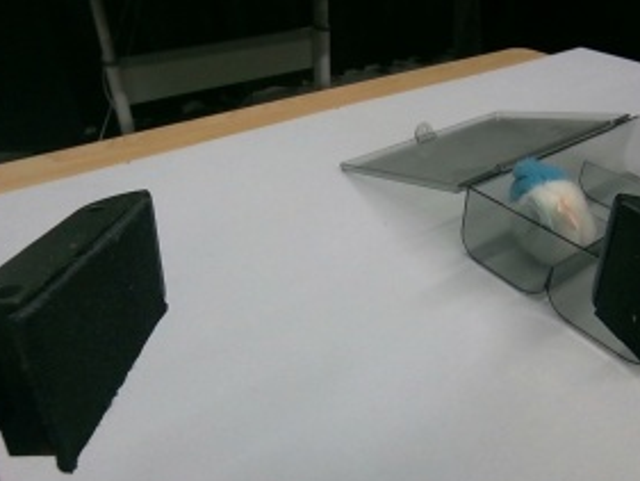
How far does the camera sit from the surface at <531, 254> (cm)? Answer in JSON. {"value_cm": 25.0}
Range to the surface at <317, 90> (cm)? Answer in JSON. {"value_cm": 202.2}
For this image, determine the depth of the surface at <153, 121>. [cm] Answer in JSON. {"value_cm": 225.2}
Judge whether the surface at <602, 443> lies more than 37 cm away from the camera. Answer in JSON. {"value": false}
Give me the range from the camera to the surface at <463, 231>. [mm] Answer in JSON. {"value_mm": 289}
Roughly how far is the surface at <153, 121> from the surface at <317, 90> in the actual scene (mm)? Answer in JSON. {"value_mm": 777}
